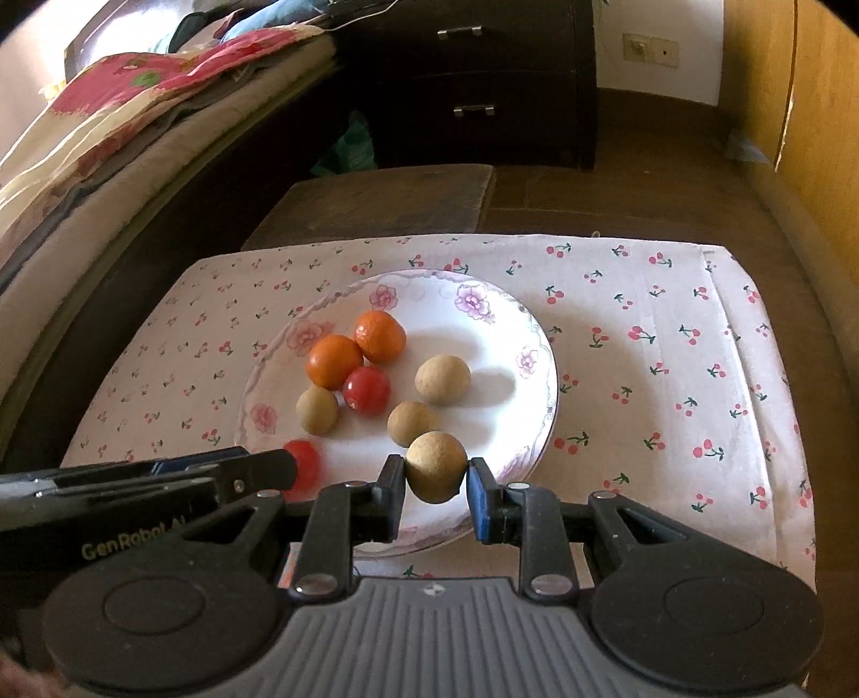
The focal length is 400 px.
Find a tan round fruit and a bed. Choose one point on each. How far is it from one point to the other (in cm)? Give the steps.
Tan round fruit: at (436, 465), depth: about 13.4 cm
Bed: at (133, 123), depth: about 32.8 cm
Difference across the image: about 52.5 cm
Depth difference = 32.8 - 13.4 = 19.4 cm
Total distance = sqrt(difference across the image^2 + depth difference^2) = sqrt(52.5^2 + 19.4^2) = 56.0 cm
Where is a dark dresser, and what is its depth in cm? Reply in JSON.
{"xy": [483, 79], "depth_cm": 70.5}
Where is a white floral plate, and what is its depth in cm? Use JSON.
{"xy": [527, 333], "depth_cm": 22.1}
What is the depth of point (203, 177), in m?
0.454
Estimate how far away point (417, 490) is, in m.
0.135
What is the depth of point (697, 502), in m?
0.169
